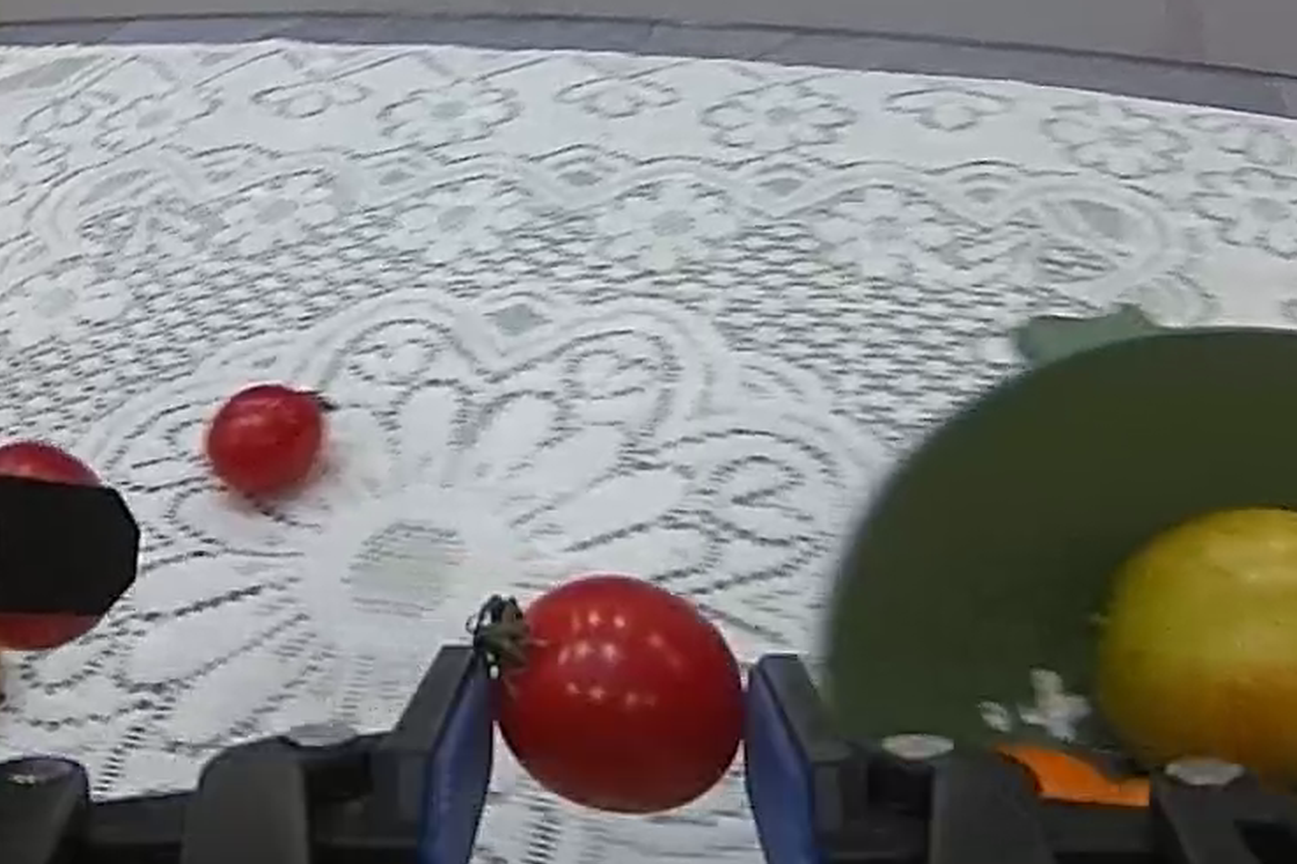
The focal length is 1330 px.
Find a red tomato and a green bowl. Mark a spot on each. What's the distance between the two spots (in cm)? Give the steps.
Red tomato: pixel (618, 715), depth ≈ 14.0 cm
Green bowl: pixel (923, 523), depth ≈ 24.0 cm
Offset in the image plane ≈ 5.7 cm
Depth offset = 24.0 - 14.0 = 10.0 cm
Total distance = √(offset in the image plane² + depth offset²) = √(5.7² + 10.0²) = 11.5 cm
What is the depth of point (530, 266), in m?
0.448
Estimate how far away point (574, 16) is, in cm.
165.6
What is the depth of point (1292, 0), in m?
1.405
